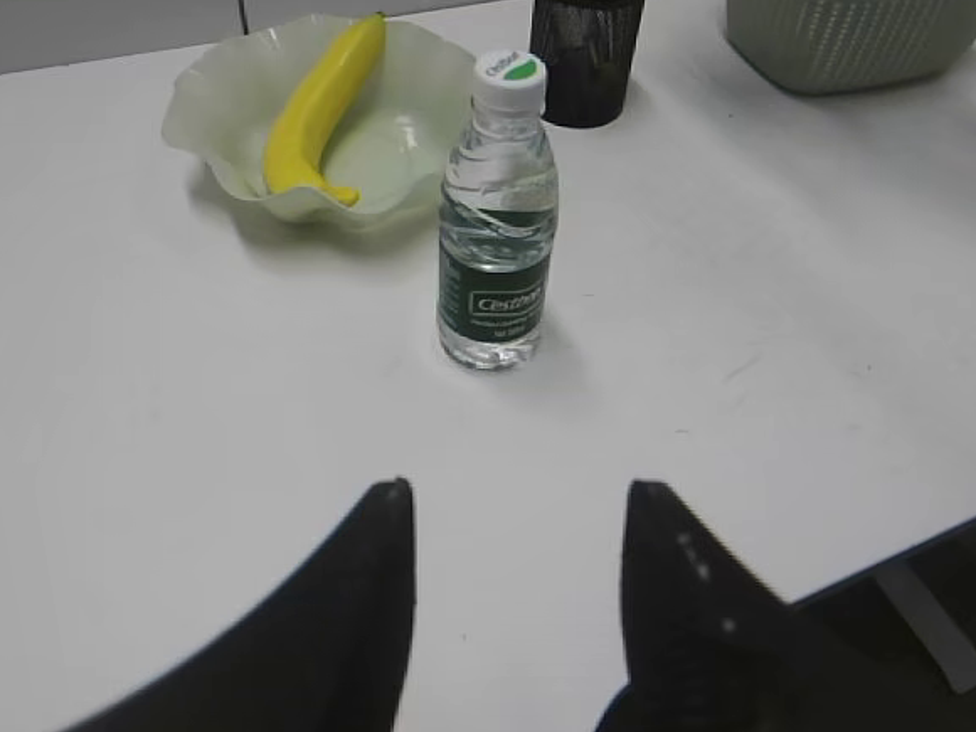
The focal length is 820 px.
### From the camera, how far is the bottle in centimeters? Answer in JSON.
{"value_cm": 36.9}

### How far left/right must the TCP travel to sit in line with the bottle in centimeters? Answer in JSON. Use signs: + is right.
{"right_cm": -0.3}

